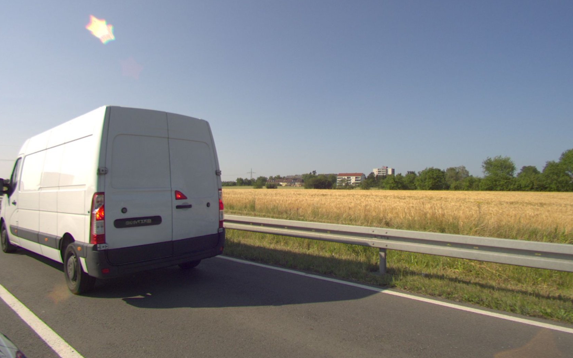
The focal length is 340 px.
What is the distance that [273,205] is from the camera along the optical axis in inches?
167

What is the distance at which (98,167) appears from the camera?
394 cm

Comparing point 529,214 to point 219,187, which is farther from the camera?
point 529,214

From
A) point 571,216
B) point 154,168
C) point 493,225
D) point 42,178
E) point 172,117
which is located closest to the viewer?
point 154,168

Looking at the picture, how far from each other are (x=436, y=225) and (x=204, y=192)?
1094 centimetres

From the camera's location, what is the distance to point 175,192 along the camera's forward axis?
3.23 m

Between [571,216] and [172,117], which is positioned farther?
[571,216]

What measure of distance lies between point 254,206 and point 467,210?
13441 millimetres

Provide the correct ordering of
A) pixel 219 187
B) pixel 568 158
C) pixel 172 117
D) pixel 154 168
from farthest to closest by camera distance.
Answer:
pixel 568 158 → pixel 219 187 → pixel 172 117 → pixel 154 168

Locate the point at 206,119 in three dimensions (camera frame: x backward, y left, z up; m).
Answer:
(-3.55, 0.84, 0.61)

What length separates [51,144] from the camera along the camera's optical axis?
17.4 feet

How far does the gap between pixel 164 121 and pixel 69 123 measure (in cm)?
280

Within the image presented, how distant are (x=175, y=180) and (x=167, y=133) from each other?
1.44 ft

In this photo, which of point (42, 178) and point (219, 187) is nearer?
point (219, 187)

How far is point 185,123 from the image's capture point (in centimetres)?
337

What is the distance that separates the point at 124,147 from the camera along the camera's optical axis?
11.9ft

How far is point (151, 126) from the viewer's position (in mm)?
3180

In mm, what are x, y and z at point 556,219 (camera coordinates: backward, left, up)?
(-11776, -9042, -1323)

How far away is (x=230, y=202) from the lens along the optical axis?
369 cm

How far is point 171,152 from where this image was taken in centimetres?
324

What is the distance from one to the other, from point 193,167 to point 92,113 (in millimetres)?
2022

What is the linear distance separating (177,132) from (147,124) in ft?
0.92

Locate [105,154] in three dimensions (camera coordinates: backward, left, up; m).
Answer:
(-3.87, 2.08, 0.27)
